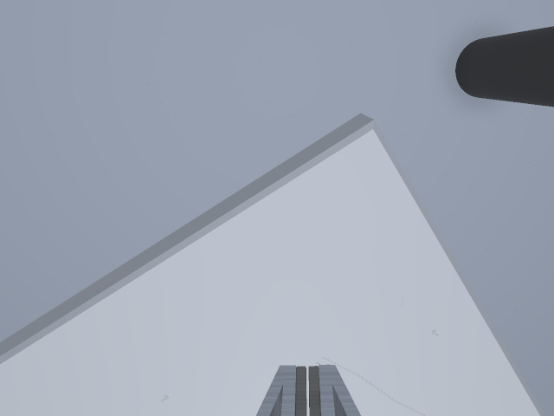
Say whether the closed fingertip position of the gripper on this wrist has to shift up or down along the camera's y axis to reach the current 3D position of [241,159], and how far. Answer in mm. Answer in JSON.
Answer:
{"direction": "up", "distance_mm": 121}

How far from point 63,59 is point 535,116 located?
0.739 meters

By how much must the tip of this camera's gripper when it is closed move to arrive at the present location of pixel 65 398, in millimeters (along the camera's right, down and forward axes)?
(-82, 24, 54)

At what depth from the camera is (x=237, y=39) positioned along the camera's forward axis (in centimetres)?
72.9

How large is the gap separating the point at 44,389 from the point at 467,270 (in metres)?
0.778

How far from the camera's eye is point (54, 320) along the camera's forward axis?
0.172m

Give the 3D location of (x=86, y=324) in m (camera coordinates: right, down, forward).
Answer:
(-0.064, 0.039, 0.167)

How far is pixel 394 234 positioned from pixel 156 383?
3.87 inches

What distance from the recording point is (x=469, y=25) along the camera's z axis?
721 millimetres

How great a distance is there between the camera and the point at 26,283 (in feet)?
2.746

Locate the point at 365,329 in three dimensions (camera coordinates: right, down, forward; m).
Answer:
(0.031, 0.043, 0.167)

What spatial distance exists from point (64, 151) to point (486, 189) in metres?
0.687

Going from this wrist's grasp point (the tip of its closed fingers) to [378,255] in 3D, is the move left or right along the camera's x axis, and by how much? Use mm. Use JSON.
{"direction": "right", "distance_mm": 26}

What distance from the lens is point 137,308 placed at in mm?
165

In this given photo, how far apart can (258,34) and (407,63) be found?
0.233 metres

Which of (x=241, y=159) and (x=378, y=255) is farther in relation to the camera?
(x=241, y=159)

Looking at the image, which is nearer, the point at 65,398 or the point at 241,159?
the point at 65,398

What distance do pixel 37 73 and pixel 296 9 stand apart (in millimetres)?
399

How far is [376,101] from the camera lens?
0.752m

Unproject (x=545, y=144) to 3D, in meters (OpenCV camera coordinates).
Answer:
(0.442, -0.105, 0.769)

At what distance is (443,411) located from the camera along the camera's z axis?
0.578 feet

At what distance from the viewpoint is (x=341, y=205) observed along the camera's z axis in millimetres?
155

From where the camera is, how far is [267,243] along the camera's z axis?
15.9 cm
